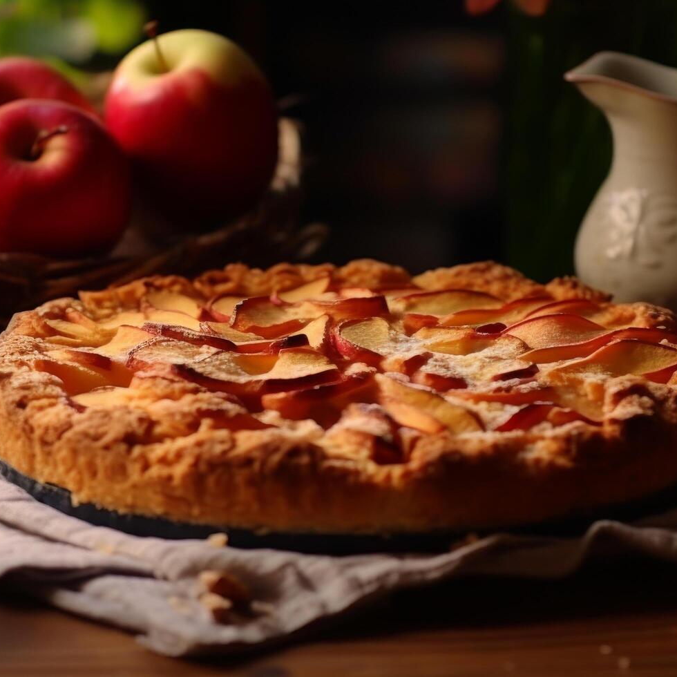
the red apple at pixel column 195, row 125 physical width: 7.5 centimetres
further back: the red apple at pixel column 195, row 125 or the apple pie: the red apple
